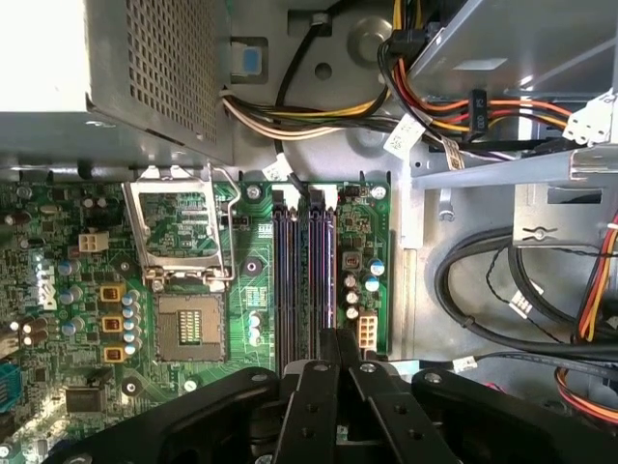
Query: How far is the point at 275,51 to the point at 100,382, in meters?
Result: 0.22 meters
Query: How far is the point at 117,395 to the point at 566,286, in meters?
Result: 0.29 meters
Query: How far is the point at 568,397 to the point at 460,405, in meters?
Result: 0.17 meters
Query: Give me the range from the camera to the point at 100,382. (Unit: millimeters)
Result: 226 millimeters
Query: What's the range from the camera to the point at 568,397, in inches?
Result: 9 inches
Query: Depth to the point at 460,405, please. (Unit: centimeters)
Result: 10 centimeters
